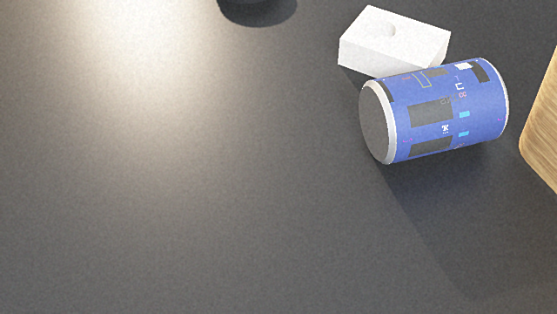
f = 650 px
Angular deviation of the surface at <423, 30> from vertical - 90 deg
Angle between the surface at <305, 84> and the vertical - 90 deg
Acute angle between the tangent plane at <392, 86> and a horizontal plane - 4 deg
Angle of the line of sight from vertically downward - 42 deg
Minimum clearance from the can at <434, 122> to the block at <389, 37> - 0.8 inches
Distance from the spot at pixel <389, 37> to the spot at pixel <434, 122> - 6.3 inches
